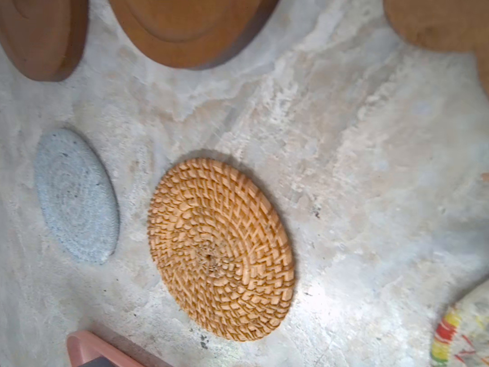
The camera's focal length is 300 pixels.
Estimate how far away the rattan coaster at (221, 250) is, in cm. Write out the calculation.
Physical size: about 10.5 cm
Edges: (180, 163), (262, 336)
Size in pixels = sqrt((262 - 180)^2 + (336 - 163)^2) = 191 px
Depth = focal length * physical size / size in pixels = 300 * 10.5 / 191 = 16.5 cm
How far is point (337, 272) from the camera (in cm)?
14.5
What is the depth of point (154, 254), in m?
0.209
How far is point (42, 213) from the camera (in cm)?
27.7
